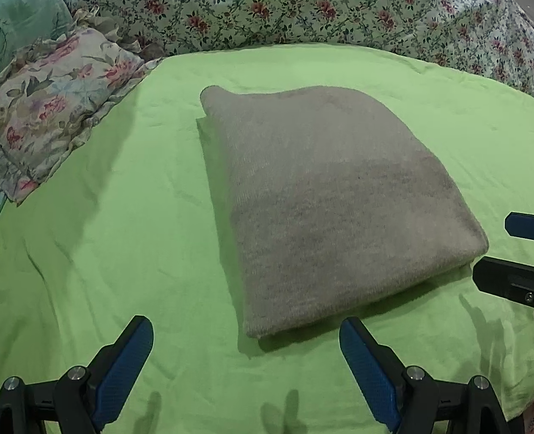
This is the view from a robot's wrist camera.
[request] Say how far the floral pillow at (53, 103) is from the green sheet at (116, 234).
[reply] 33.2 cm
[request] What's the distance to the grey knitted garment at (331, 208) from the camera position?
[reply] 19.3 cm
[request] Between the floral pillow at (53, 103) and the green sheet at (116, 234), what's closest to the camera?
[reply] the green sheet
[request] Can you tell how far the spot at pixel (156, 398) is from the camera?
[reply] 15.3 cm
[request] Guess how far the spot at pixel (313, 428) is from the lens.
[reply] 13.9 cm
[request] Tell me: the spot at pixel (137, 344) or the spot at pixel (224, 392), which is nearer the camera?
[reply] the spot at pixel (137, 344)
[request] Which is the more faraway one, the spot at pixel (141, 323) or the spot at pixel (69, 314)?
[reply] the spot at pixel (69, 314)
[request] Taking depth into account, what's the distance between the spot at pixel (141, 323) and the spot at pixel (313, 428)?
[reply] 14.5 cm
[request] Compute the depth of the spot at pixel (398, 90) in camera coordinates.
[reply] 41.2 cm
